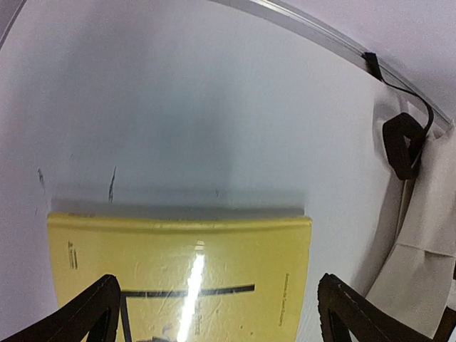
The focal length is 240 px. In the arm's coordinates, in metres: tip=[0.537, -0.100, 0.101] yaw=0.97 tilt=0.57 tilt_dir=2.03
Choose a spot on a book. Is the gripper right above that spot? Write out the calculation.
Book: at (179, 271)
Going straight down, the gripper lands at: (189, 240)
Error right in the image ≈ -0.008 m
Error up in the image ≈ -0.024 m
Image right, in the arm's axes = (cos(yaw), sin(yaw)) = (cos(0.97), sin(0.97)) = (0.565, 0.825)
Image up, in the arm's axes = (-sin(yaw), cos(yaw)) = (-0.825, 0.565)
Move = error right × image right + error up × image up = -0.008 × (0.565, 0.825) + (-0.024) × (-0.825, 0.565) = (0.015, -0.020) m
Target = tip + move = (0.537, -0.100) + (0.015, -0.020) = (0.552, -0.120) m
Distance to move = √(0.015² + (-0.020)²) = 0.025 m
Lined up (within 0.02 m)? 0.025 ≥ 0.02, so no
